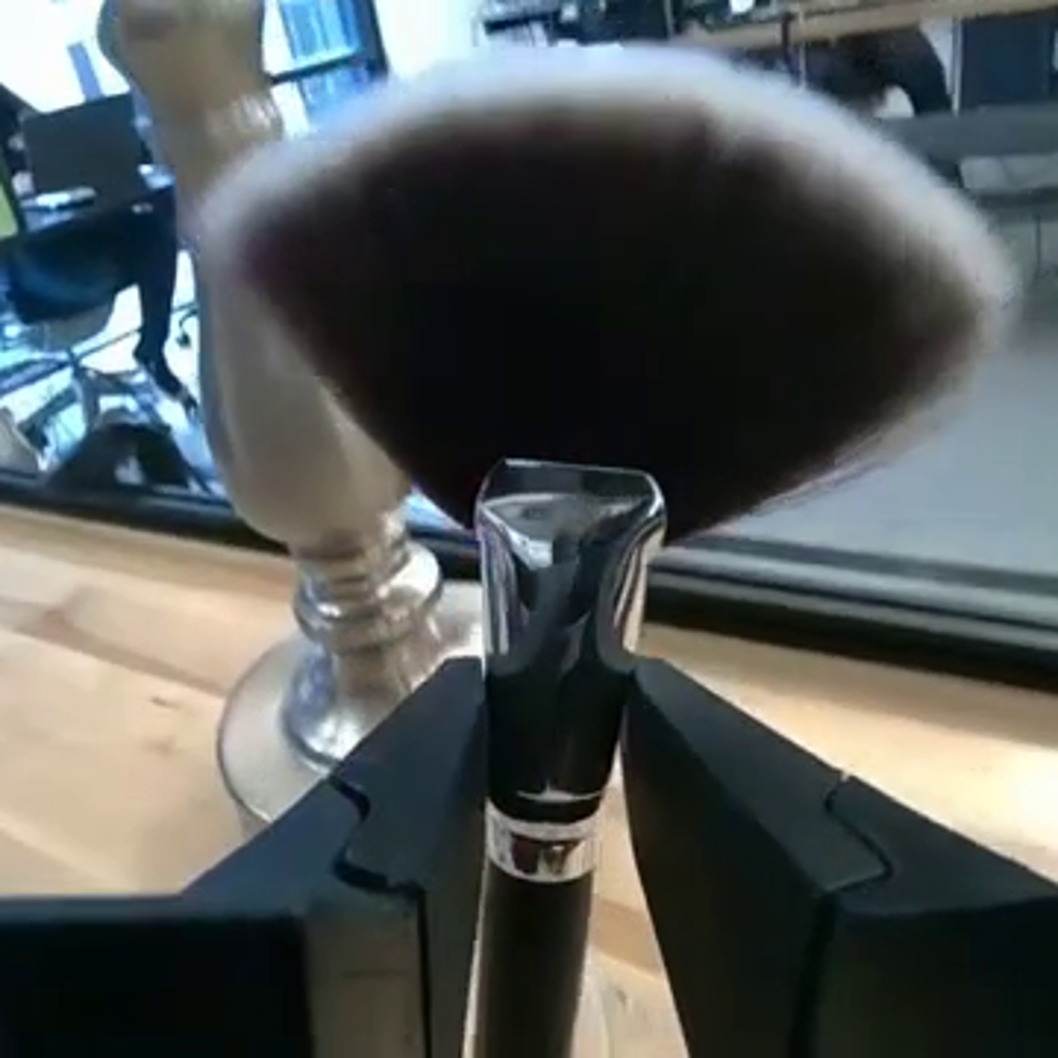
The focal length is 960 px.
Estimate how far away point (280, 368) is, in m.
0.237
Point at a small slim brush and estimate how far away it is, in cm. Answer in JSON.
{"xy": [598, 260], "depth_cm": 9.8}
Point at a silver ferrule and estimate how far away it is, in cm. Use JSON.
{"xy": [571, 518], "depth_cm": 9.4}
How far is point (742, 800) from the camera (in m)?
0.072
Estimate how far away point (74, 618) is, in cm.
47.3
